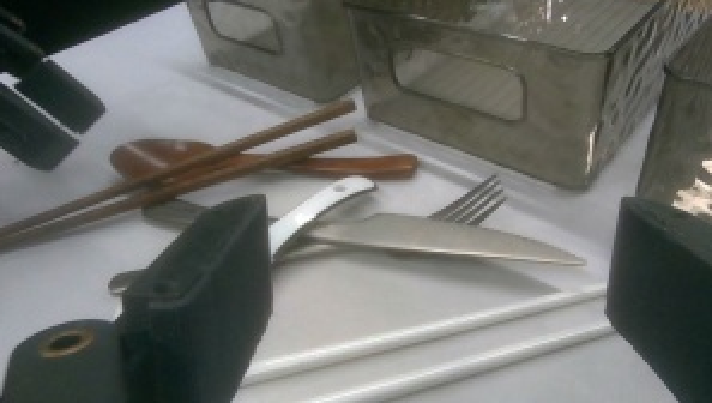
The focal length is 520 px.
What depth would a depth sensor at the camera report for the spot at <288, 145>? Give it in cm. Return JSON.

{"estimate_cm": 33.2}

What's the distance from my viewpoint to the spot at <545, 130>? Give it in cm. Return JSON.

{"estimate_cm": 24.3}

quick check: the spot at <109, 169> or the spot at <650, 305> closer to cam? Return JSON.

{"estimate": "spot at <650, 305>"}

Which object has the greater depth, the spot at <233, 257> or the spot at <557, 353>? Return JSON.

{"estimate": "spot at <557, 353>"}

